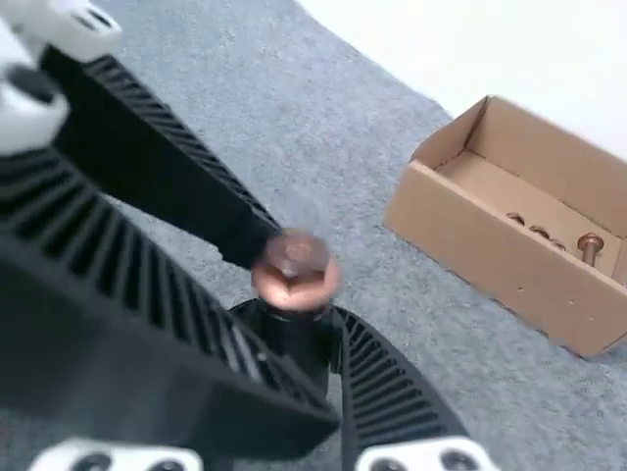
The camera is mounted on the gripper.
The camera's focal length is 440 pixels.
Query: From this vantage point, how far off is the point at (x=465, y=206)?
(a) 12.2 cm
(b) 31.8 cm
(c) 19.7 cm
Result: b
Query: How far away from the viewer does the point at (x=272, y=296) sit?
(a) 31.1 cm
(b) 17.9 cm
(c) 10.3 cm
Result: c
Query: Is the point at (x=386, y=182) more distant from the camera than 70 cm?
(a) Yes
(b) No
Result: b
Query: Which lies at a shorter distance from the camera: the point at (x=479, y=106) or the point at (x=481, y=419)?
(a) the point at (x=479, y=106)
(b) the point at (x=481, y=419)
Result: b
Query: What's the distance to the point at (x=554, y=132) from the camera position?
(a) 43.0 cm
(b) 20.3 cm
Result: a
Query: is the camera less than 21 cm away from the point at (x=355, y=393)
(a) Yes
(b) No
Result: a
